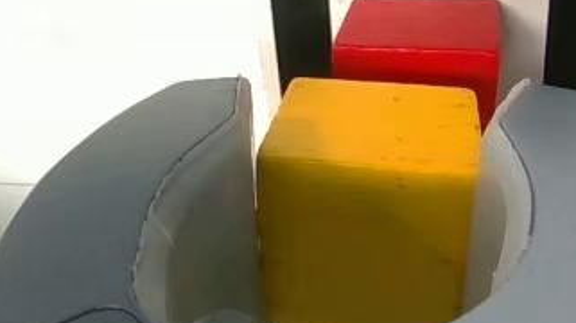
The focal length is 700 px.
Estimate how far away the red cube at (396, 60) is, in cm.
16.8
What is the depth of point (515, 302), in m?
0.067
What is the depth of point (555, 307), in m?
0.066
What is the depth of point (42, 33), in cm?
24.2
